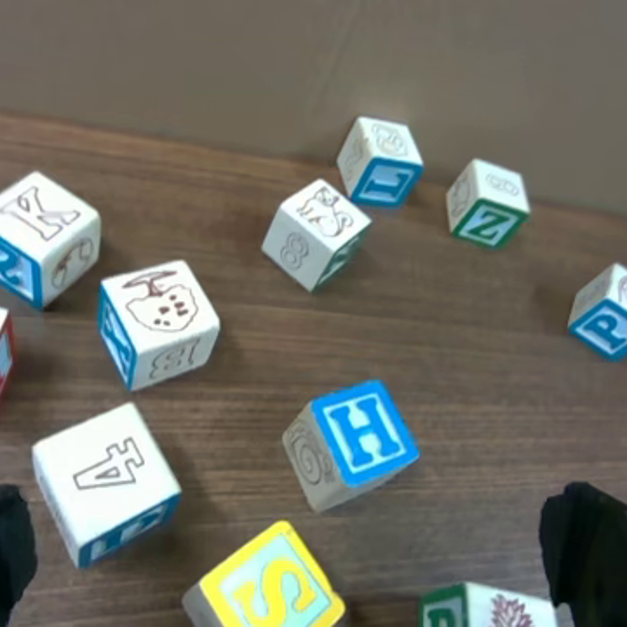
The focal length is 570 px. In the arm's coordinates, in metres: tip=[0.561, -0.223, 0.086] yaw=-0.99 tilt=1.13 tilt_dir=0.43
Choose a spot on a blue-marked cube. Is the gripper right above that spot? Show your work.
Blue-marked cube: pixel (619, 302)
Where the gripper would land: (215, 588)
Offset right in the image ≈ 0.182 m
Offset up in the image ≈ 0.138 m
Image right, in the arm's axes = (cos(yaw), sin(yaw)) = (cos(-0.99), sin(-0.99)) = (0.549, -0.836)
Image up, in the arm's axes = (-sin(yaw), cos(yaw)) = (0.836, 0.549)
Move = offset right · image right + offset up · image up = 0.182 · (0.549, -0.836) + 0.138 · (0.836, 0.549) = (0.215, -0.076) m
New position = tip + move = (0.561, -0.223) + (0.215, -0.076) = (0.776, -0.299) m
Length of the move = √(0.215² + (-0.076)²) = 0.228 m
Lined up (within 0.02 m)? 0.228 ≥ 0.02, so no
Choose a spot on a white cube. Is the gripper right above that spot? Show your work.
White cube: pixel (108, 485)
Where the gripper would land: (215, 588)
Offset right in the image ≈ -0.030 m
Offset up in the image ≈ 0.023 m
Image right, in the arm's axes = (cos(yaw), sin(yaw)) = (cos(-0.99), sin(-0.99)) = (0.549, -0.836)
Image up, in the arm's axes = (-sin(yaw), cos(yaw)) = (0.836, 0.549)
Move = offset right · image right + offset up · image up = -0.030 · (0.549, -0.836) + 0.023 · (0.836, 0.549) = (0.003, 0.038) m
New position = tip + move = (0.561, -0.223) + (0.003, 0.038) = (0.564, -0.185) m
Length of the move = √(0.003² + 0.038²) = 0.038 m
Lined up (within 0.02 m)? 0.038 ≥ 0.02, so no
